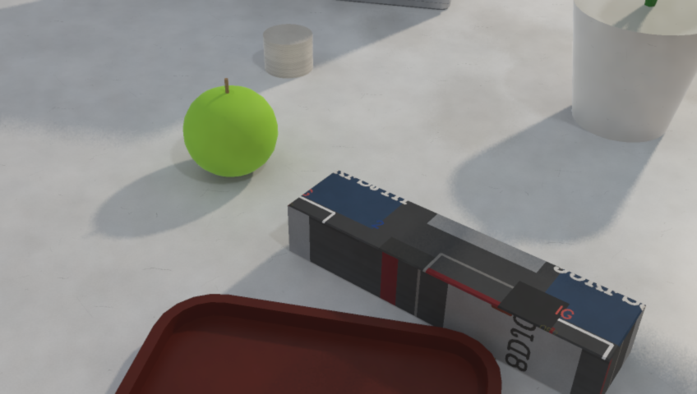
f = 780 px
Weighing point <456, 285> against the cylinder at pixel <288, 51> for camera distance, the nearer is point <456, 285>.
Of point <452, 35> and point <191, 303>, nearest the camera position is point <191, 303>.
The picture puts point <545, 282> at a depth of 398 mm.
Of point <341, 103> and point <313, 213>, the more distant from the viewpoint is point <341, 103>.
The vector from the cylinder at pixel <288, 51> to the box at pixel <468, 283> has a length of 309 mm.
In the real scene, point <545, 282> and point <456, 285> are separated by 46 mm, point to point.
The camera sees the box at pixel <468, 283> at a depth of 397 mm.
